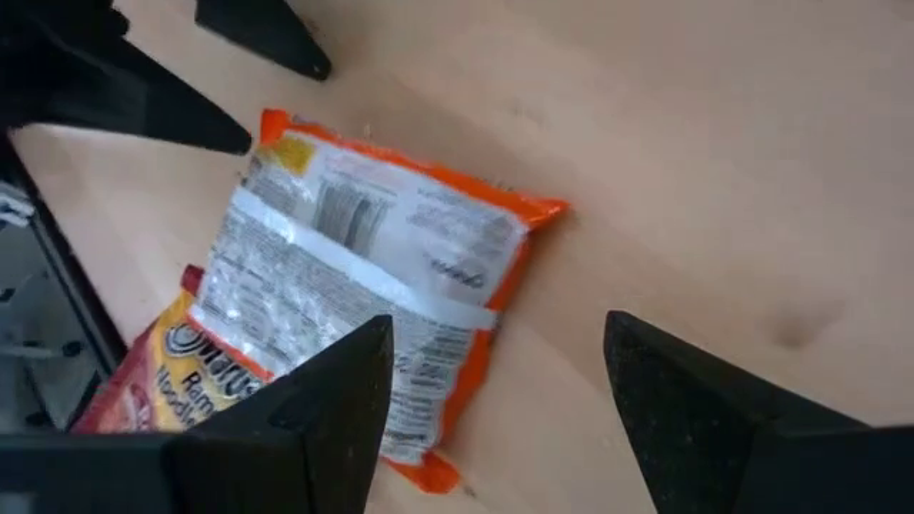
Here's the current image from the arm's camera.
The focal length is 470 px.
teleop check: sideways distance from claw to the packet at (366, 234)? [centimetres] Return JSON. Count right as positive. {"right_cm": -4.4}
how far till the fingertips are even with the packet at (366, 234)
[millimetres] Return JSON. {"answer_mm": 65}
